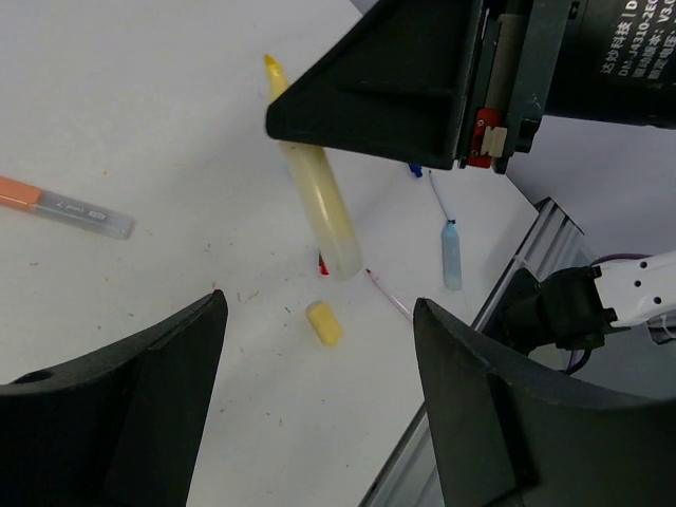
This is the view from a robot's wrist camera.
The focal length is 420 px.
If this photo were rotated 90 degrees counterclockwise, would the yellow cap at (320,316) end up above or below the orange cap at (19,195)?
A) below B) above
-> B
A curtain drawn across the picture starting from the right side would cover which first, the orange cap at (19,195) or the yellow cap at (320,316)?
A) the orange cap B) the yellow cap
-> B
